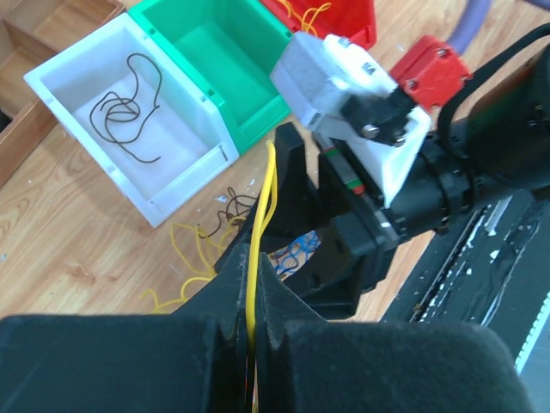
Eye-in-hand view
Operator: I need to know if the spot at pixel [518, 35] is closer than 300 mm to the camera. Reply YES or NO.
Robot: NO
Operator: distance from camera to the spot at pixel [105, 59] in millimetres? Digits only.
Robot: 382
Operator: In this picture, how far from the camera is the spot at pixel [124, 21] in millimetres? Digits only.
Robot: 366
